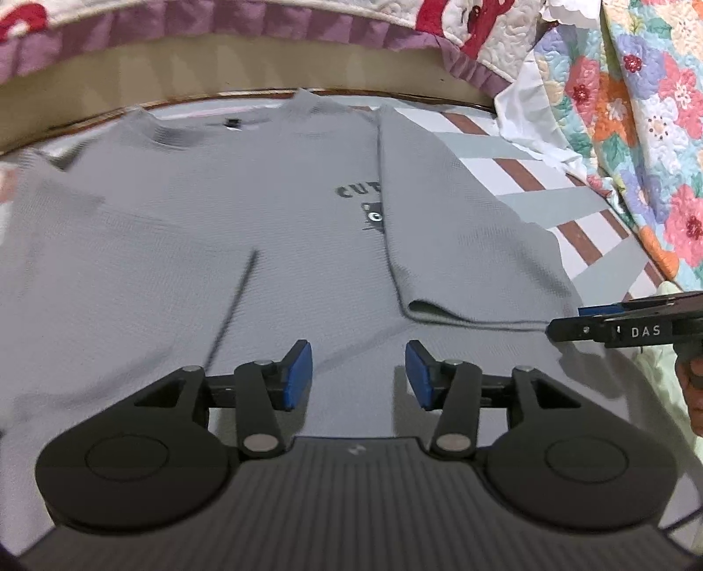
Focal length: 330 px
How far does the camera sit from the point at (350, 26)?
Around 33.6 cm.
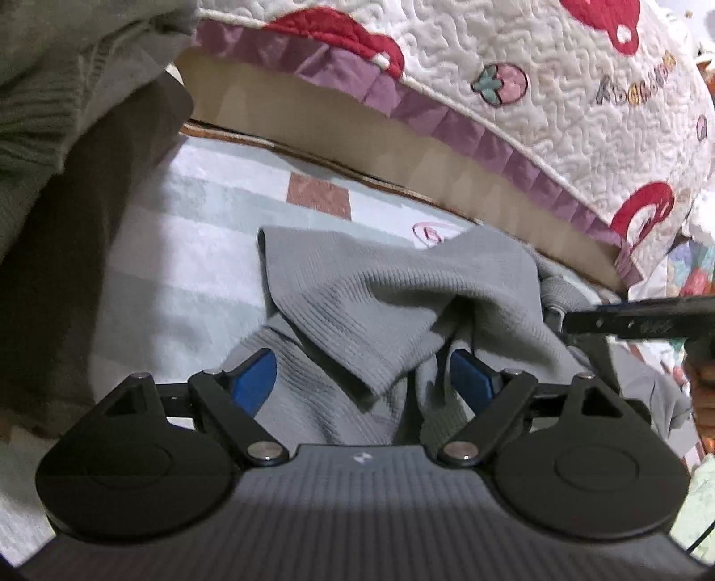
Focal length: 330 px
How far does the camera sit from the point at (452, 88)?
Around 34.1 cm.
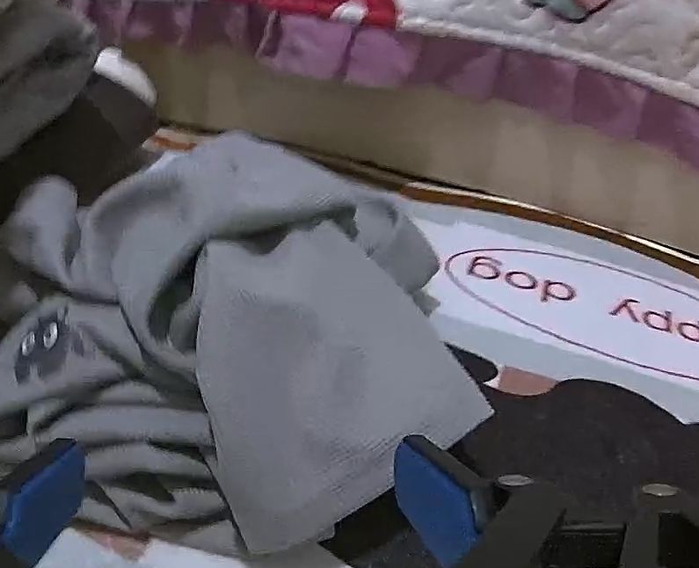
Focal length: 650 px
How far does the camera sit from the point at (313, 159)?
Around 57.1 cm.
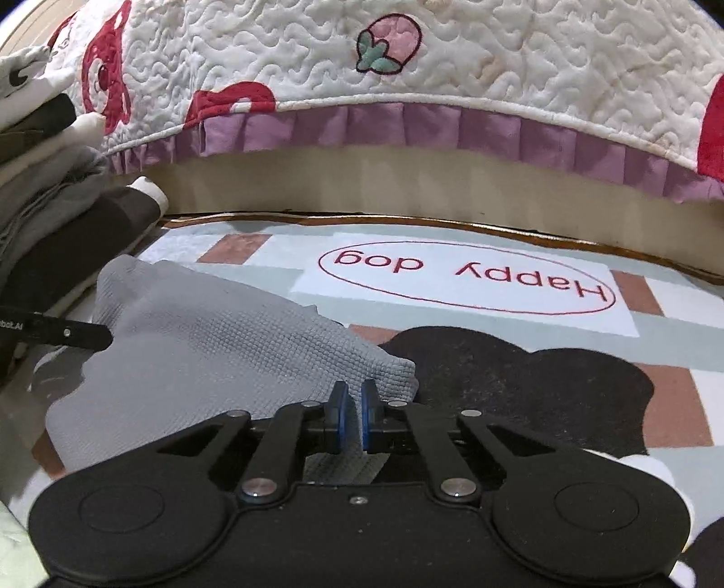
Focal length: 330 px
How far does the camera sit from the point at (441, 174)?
Around 32.8 cm.
